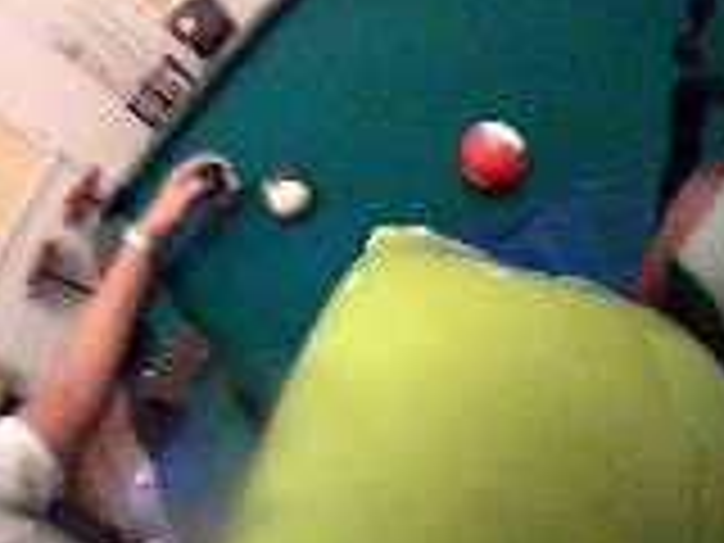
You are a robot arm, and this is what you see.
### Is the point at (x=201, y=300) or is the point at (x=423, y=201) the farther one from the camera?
The point at (x=201, y=300) is further away.

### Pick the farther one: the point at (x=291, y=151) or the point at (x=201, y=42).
The farther one is the point at (x=201, y=42).

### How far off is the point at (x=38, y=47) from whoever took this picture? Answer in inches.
Looks like 63.0 inches.

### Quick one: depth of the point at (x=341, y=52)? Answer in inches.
Depth: 22.0 inches.

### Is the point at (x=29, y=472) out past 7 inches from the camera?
Yes

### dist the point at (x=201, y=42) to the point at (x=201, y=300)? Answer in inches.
Looks like 104.5 inches.

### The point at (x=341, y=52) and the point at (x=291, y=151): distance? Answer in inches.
It comes to 9.1 inches.

